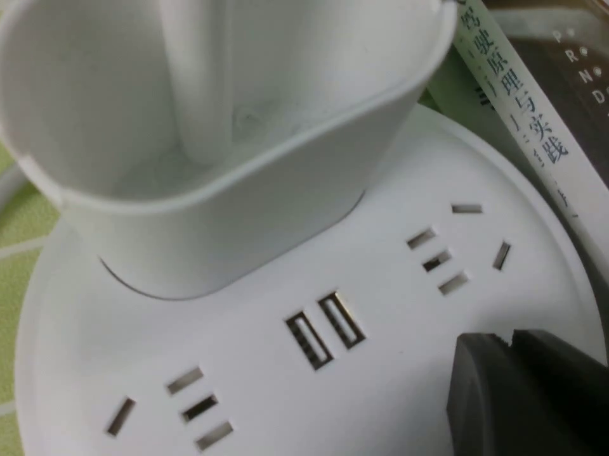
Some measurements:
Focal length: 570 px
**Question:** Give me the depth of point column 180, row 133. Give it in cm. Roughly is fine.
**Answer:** 13 cm

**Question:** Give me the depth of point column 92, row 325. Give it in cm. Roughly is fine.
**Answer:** 12 cm

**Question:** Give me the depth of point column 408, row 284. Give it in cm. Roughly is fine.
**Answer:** 13 cm

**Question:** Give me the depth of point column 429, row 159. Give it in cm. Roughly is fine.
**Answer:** 14 cm

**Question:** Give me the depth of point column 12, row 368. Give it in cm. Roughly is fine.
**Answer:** 14 cm

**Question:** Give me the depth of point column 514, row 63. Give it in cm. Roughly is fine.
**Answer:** 15 cm

